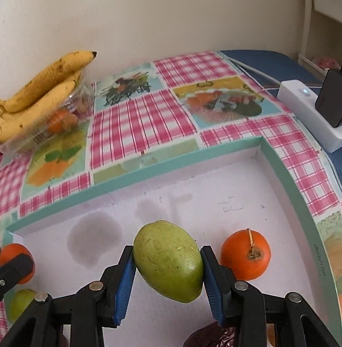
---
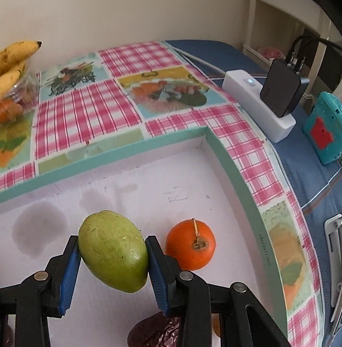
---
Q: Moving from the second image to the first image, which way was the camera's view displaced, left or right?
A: left
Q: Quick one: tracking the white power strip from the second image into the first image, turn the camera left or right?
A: right
